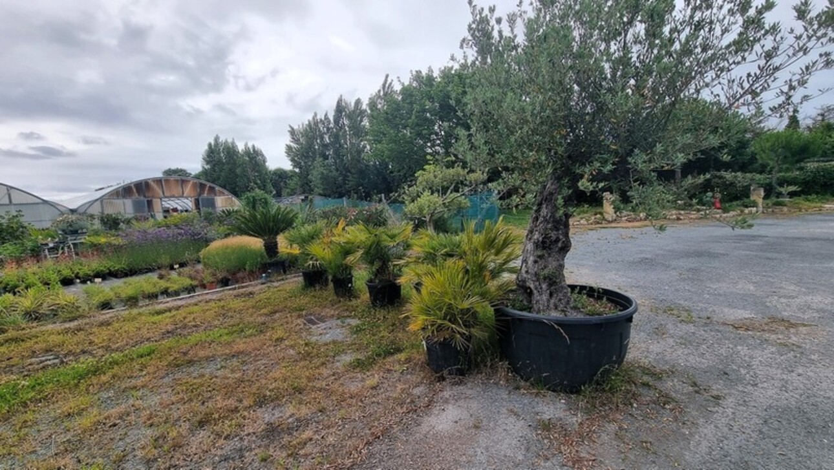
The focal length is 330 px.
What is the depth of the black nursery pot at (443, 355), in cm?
251.0
